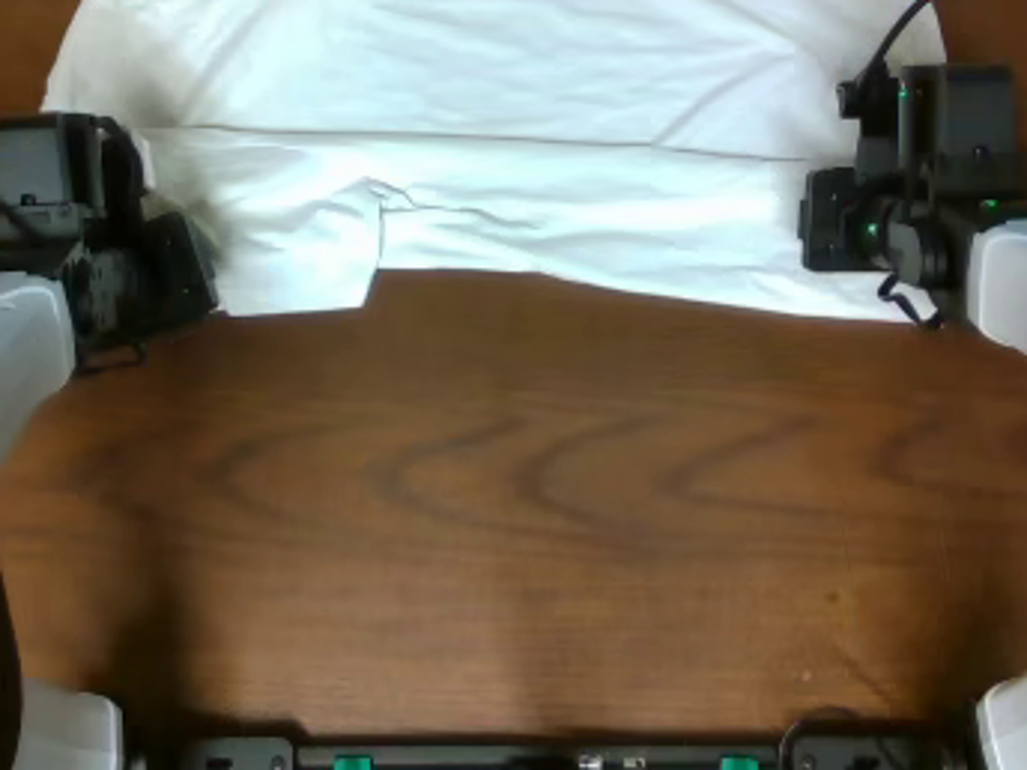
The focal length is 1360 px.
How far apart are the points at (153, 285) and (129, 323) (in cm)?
3.0
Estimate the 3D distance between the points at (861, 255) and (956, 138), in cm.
13.8
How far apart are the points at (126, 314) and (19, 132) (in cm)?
12.8
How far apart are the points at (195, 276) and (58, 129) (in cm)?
14.3
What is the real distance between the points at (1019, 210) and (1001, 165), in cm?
4.9
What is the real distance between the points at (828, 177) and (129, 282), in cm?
43.2
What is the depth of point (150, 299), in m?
0.814
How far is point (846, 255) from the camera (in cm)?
86.3
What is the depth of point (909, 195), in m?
0.811
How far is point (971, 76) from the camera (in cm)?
73.2
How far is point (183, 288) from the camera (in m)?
0.830
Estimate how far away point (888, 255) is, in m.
0.819
